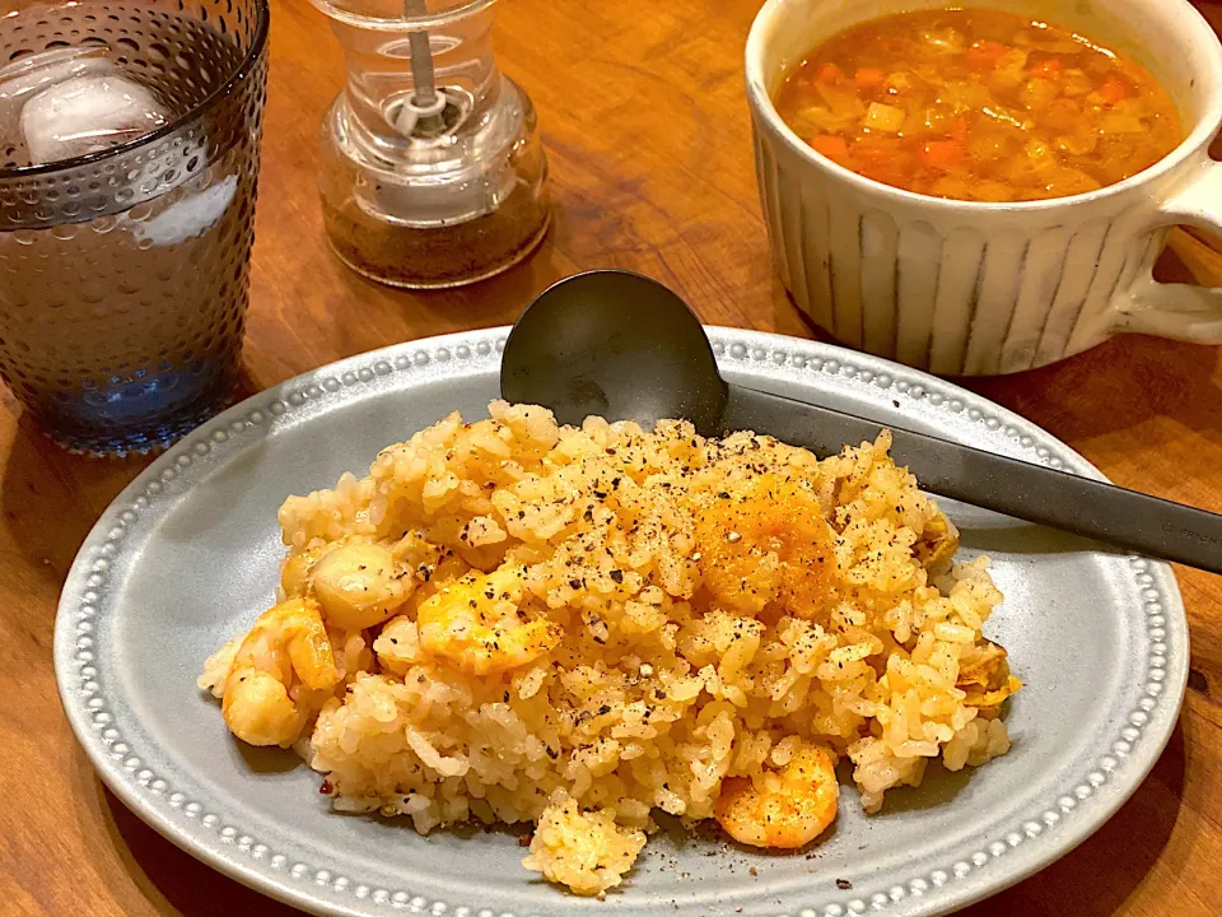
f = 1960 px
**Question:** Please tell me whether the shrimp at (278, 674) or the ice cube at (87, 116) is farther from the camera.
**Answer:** the ice cube

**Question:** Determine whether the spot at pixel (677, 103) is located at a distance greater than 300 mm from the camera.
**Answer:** yes

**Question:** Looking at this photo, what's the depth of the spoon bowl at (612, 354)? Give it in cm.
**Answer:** 46.4 cm

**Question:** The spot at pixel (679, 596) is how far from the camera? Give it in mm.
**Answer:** 403 mm

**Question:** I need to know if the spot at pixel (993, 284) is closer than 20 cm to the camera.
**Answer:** no

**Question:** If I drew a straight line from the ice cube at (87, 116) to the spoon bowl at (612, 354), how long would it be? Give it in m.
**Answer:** 0.137 m

